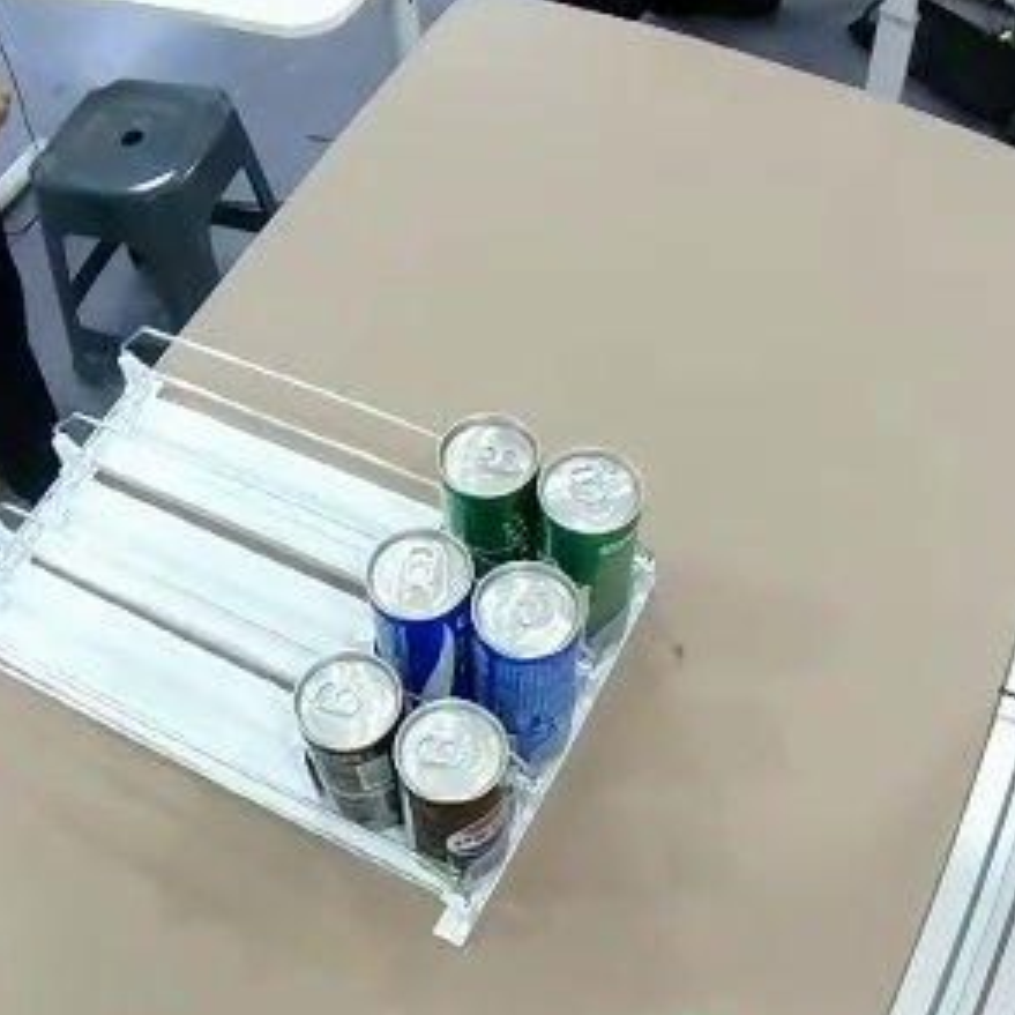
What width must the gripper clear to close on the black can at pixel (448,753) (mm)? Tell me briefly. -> Width-wise, the black can at pixel (448,753) comes in at 47 millimeters.
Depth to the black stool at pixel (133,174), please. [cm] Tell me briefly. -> The depth of the black stool at pixel (133,174) is 164.4 centimeters.
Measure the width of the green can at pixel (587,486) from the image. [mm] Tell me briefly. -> The real-world width of the green can at pixel (587,486) is close to 45 millimeters.
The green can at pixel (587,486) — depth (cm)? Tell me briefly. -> The z-distance from the camera to the green can at pixel (587,486) is 59.6 centimeters.
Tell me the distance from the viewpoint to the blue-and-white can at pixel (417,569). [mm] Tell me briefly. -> The blue-and-white can at pixel (417,569) sits 585 millimeters from the camera.
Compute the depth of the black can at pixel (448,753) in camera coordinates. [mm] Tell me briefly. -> The black can at pixel (448,753) appears at a camera distance of 560 millimeters.
